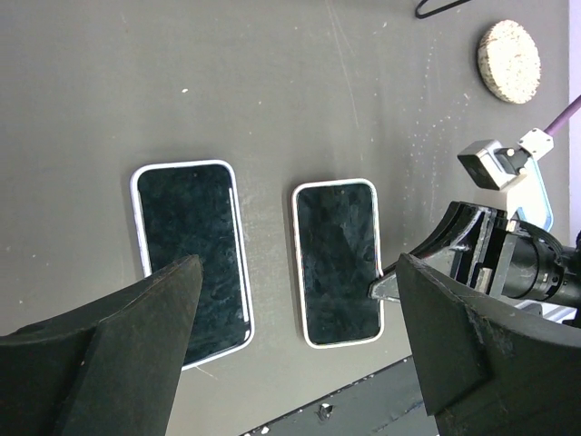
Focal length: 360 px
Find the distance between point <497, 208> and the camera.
12.2 in.

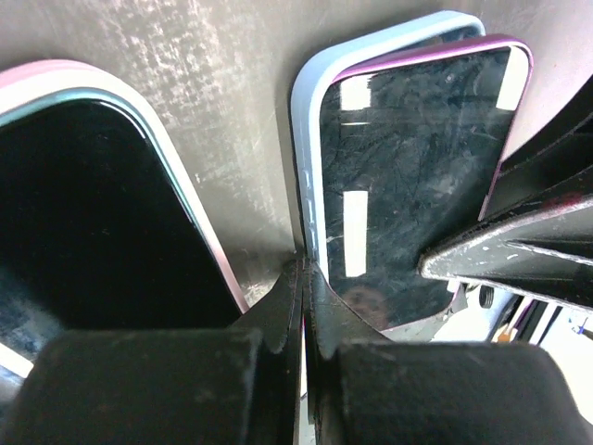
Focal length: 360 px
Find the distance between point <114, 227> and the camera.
3.0 in.

